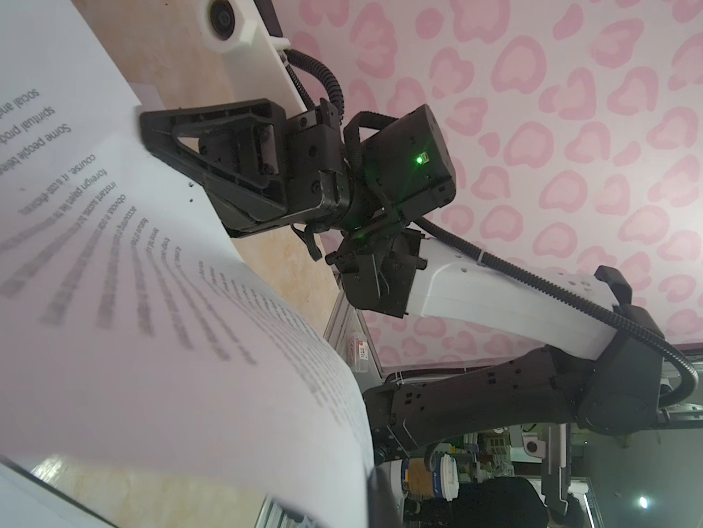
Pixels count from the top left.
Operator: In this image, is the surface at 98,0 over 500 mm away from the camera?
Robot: Nope.
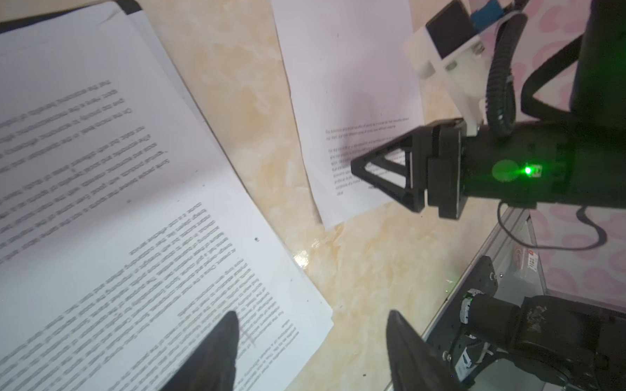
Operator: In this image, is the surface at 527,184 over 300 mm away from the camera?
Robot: Nope.
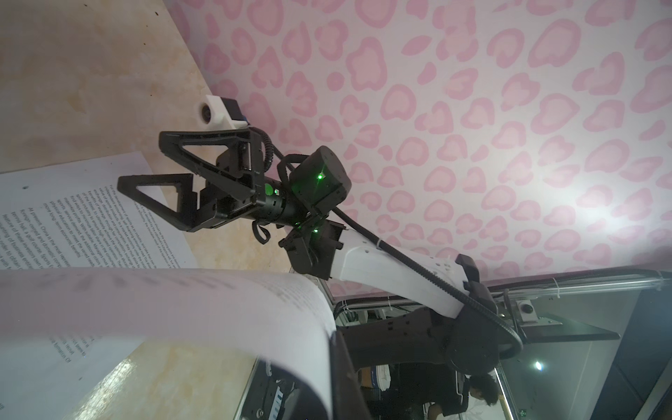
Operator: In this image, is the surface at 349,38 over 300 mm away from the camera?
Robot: Yep.
